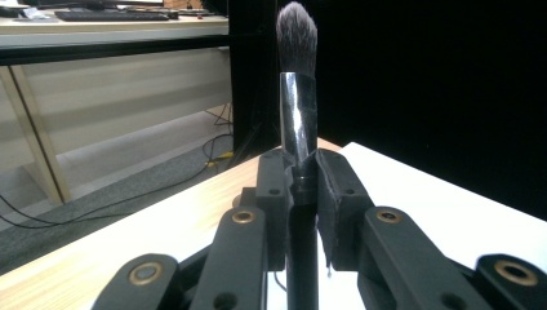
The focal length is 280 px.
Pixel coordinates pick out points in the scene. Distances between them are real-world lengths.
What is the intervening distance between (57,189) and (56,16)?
0.719 metres

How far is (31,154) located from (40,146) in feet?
0.135

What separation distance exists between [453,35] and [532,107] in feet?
0.802

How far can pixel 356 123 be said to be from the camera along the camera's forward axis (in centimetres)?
100.5

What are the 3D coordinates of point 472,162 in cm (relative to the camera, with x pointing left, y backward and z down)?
(-54.0, -75.5, 1.8)

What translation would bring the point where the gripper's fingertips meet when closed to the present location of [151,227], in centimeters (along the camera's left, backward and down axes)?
(15.7, -22.3, 8.0)

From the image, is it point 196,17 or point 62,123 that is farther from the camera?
point 196,17

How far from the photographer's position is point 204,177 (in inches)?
62.84

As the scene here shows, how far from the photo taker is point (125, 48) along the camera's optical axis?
0.830m

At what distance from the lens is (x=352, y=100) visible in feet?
3.233

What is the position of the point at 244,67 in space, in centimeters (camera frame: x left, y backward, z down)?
(14.0, -132.3, -41.3)

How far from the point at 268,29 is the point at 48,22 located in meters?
0.819

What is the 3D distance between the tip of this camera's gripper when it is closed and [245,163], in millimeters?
370

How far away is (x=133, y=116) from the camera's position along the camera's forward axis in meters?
1.364

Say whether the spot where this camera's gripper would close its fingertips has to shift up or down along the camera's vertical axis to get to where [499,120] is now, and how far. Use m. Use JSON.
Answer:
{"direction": "up", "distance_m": 0.092}

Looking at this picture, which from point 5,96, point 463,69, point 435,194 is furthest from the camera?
point 5,96

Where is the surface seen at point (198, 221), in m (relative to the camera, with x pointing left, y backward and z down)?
(0.096, -0.352, 0.083)

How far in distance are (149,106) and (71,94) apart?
0.345 m

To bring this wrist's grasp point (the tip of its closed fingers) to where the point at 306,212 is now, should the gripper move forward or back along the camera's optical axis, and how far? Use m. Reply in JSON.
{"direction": "back", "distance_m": 0.025}

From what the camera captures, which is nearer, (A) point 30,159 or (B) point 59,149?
(A) point 30,159

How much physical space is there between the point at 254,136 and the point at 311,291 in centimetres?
139.9

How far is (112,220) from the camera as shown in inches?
48.73

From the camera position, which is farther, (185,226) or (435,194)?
(435,194)

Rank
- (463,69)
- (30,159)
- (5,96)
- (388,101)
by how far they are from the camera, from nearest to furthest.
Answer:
1. (463,69)
2. (388,101)
3. (5,96)
4. (30,159)

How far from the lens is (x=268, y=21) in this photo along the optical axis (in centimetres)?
116.5

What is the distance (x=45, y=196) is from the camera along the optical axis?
1300 millimetres

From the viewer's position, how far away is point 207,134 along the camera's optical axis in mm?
2004
